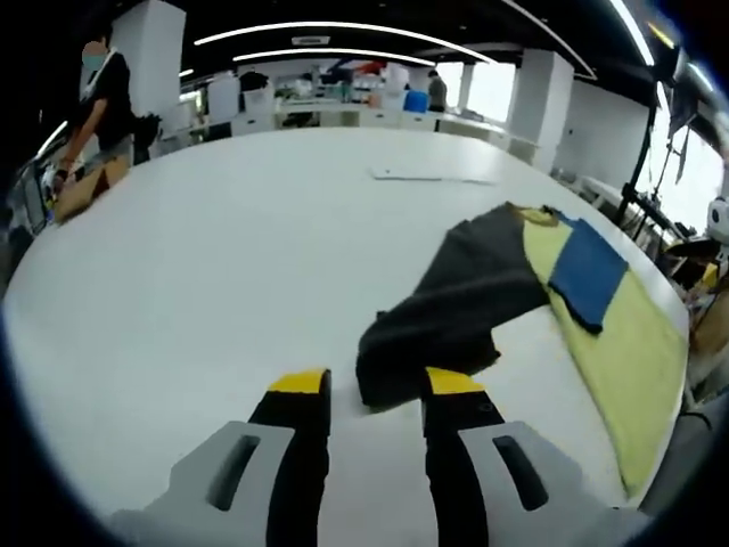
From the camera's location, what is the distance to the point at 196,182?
359 mm

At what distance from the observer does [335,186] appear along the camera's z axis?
34.7 centimetres

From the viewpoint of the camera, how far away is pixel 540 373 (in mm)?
138

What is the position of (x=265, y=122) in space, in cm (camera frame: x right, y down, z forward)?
(-95.2, -128.3, 168.2)

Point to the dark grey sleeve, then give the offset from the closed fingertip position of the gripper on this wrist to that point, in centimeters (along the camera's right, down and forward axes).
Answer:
[456, 308], offset (6.1, -2.2, 4.1)

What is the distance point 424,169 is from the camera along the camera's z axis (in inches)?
17.93

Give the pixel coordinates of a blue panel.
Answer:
(588, 274)

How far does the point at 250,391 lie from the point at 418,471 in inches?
4.18

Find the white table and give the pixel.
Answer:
(228, 251)

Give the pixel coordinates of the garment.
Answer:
[615, 331]

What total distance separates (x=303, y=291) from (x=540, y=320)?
0.680ft

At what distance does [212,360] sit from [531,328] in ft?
0.81

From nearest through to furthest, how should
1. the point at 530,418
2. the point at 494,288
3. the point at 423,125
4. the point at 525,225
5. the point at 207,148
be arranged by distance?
1. the point at 530,418
2. the point at 494,288
3. the point at 525,225
4. the point at 207,148
5. the point at 423,125

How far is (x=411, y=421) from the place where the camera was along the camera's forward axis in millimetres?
116

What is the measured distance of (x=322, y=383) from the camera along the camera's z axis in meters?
0.09

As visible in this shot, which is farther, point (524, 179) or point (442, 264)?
point (524, 179)

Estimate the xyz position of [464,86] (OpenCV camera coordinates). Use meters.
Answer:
(2.212, -4.519, 4.412)

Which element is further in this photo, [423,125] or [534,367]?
[423,125]

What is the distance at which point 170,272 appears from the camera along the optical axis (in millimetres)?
180

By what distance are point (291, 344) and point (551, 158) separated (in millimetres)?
4793

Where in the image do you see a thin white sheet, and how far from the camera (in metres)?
(410, 176), 0.410 metres

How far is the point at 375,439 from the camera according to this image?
0.350 feet
